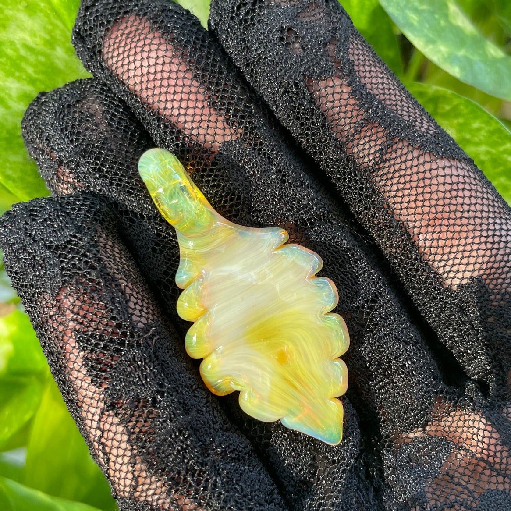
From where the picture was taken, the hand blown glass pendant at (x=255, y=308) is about 14cm away.
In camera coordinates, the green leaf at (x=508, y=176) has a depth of 16cm.
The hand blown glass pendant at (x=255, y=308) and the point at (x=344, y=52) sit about 4cm from each other.
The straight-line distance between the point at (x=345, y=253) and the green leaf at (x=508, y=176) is 4cm.
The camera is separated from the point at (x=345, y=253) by 14cm.
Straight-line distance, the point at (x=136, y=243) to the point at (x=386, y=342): 4cm.
